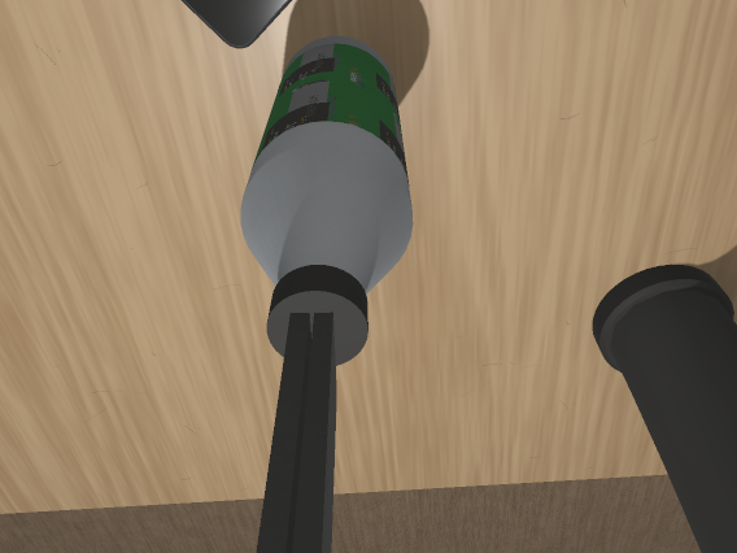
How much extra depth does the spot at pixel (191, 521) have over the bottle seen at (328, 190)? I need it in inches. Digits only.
70.6
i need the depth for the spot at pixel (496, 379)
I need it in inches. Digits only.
18.8
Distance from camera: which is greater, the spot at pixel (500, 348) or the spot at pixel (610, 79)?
spot at pixel (500, 348)
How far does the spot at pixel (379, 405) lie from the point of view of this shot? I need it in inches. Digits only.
19.4
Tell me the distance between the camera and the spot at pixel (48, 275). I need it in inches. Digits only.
16.4
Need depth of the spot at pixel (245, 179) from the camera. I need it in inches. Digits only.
14.8
